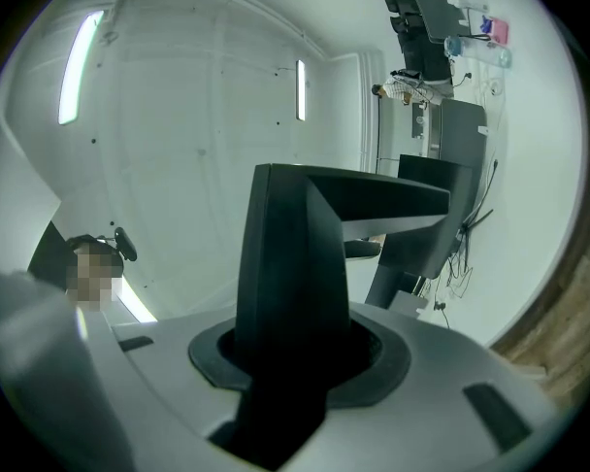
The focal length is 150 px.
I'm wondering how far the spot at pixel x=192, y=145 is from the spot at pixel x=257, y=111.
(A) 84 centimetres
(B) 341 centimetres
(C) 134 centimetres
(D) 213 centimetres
C
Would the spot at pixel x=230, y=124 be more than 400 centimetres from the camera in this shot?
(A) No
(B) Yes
A
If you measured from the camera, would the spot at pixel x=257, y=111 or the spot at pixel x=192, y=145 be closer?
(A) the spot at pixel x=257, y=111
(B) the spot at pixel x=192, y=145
B
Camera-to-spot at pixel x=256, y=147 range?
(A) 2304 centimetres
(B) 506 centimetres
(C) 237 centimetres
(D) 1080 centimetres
C
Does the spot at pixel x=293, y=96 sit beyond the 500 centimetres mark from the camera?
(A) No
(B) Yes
A
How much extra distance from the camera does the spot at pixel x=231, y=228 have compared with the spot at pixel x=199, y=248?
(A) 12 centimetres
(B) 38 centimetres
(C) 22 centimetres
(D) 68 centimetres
B
